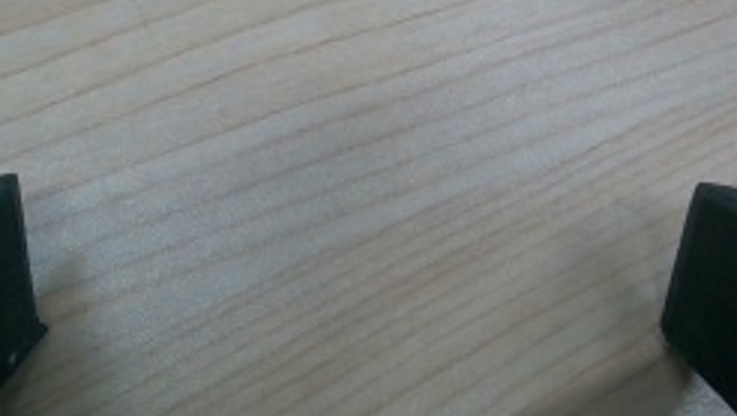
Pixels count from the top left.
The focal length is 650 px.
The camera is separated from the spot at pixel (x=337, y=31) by 13 centimetres.
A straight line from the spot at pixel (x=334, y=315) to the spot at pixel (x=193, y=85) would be 5 centimetres long.
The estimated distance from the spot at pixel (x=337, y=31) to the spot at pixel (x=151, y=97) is 4 centimetres.
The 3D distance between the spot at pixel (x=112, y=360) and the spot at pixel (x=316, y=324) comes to 3 centimetres.
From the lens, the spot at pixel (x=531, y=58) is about 13 centimetres away.
